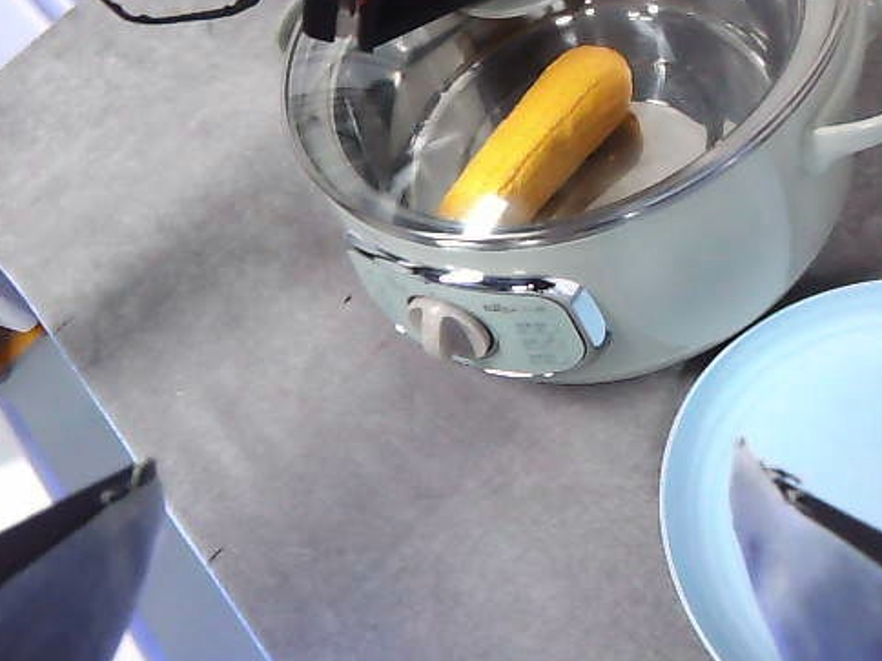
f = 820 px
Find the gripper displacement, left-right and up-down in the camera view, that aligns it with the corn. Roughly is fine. 0.06 m to the right, 0.03 m up.
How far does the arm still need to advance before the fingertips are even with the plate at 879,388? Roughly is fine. 0.21 m.
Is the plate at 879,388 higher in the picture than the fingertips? Yes.
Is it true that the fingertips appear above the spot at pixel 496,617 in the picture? Yes.
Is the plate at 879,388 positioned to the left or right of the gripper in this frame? Right.
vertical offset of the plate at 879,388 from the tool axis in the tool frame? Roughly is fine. 0.08 m down.
